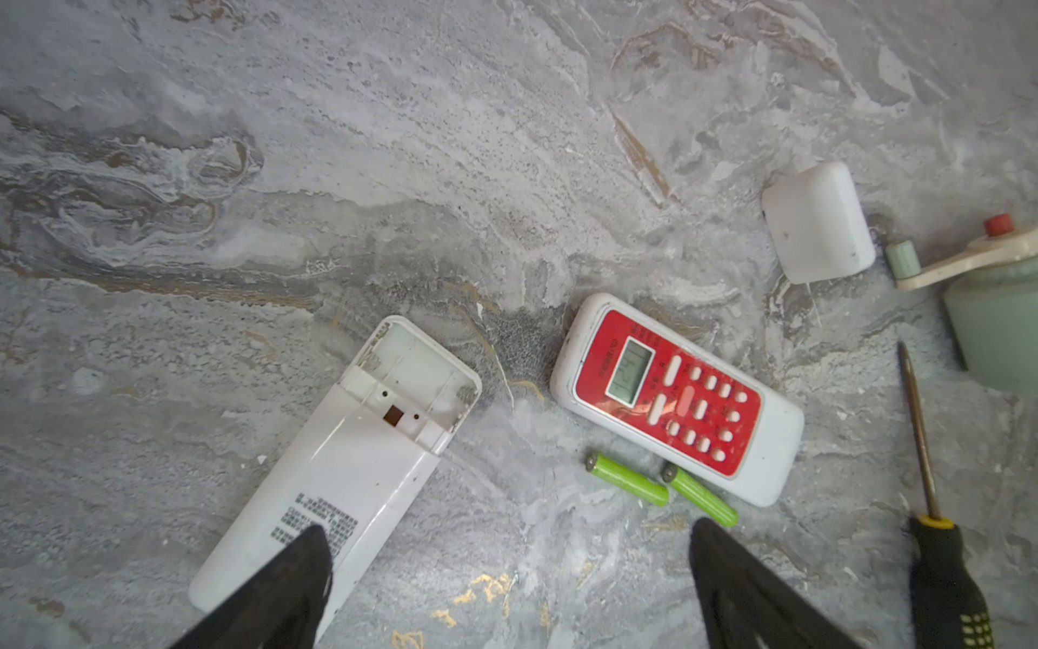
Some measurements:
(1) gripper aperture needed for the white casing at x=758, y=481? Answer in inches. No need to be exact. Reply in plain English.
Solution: Maybe 2 inches.
